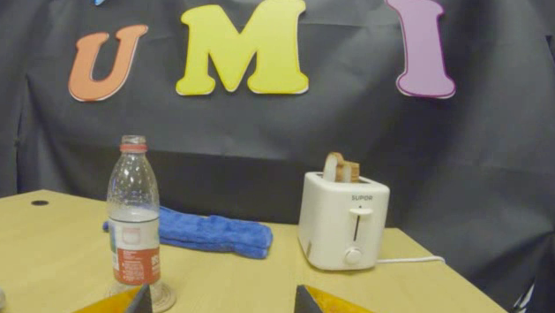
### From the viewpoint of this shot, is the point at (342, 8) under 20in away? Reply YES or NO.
NO

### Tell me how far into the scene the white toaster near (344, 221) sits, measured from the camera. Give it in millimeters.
roughly 444mm

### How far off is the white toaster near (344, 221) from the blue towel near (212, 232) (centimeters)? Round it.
roughly 28cm

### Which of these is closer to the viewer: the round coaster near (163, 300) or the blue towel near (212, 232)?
the round coaster

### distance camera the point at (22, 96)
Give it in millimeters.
roughly 868mm

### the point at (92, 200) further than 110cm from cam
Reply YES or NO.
NO

